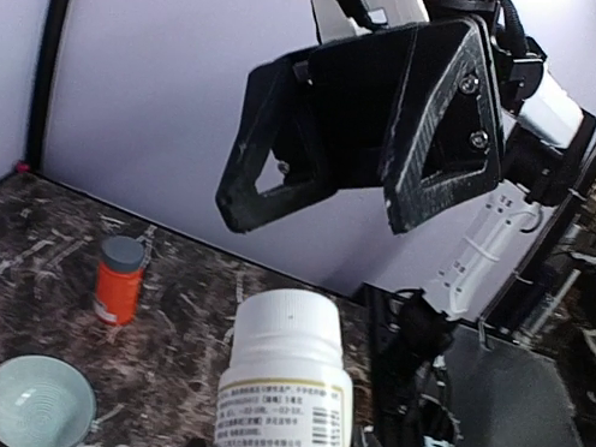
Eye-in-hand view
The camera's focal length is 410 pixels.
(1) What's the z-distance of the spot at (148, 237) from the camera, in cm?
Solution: 66.8 centimetres
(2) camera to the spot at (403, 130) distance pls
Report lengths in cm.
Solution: 11.1 centimetres
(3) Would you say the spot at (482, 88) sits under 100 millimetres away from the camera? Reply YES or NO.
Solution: NO
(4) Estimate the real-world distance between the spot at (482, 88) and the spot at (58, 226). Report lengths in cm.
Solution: 64.7 centimetres
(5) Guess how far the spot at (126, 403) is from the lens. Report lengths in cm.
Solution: 39.9 centimetres
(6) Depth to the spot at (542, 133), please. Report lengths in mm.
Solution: 367 millimetres
